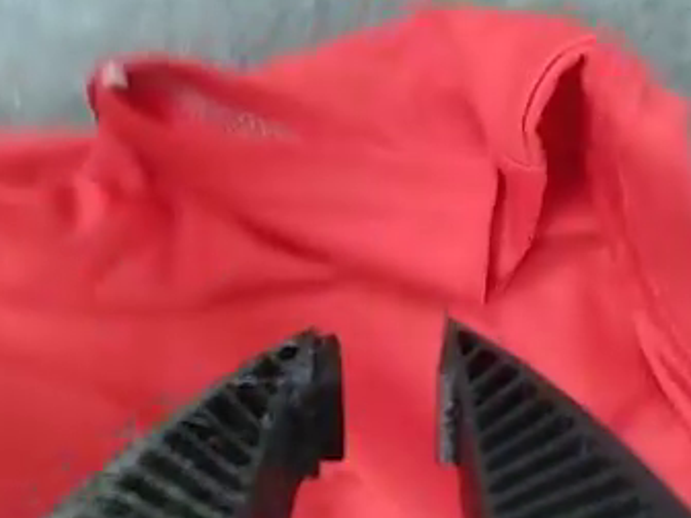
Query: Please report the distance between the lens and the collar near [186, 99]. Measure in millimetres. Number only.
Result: 232
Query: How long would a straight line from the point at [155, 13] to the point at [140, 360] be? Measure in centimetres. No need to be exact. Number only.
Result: 10
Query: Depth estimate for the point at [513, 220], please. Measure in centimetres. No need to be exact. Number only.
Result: 22
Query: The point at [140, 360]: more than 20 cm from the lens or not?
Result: Yep.
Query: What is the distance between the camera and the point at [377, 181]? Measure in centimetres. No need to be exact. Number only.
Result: 23
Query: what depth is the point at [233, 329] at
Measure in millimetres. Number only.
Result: 239
